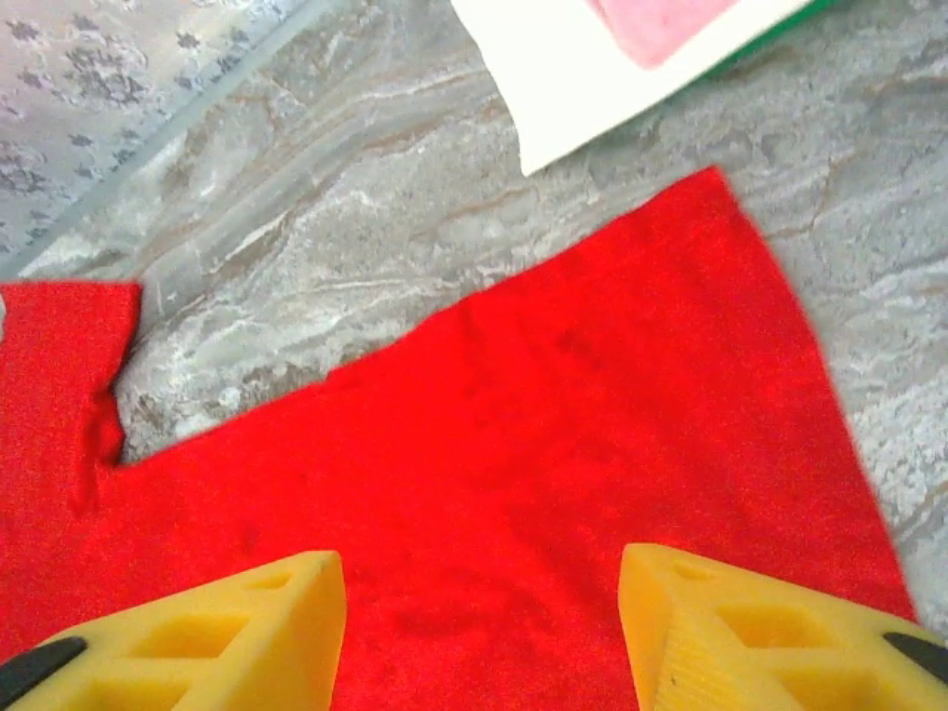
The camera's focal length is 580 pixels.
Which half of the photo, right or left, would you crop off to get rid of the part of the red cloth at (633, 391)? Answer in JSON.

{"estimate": "right"}

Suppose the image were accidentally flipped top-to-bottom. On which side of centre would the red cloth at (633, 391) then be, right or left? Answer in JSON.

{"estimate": "right"}

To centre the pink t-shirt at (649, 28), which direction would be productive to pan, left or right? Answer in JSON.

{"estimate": "right"}

